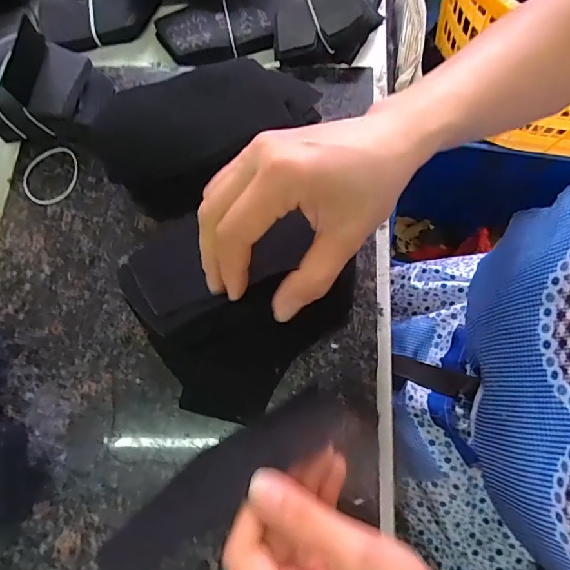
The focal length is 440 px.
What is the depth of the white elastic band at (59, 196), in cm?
43.0
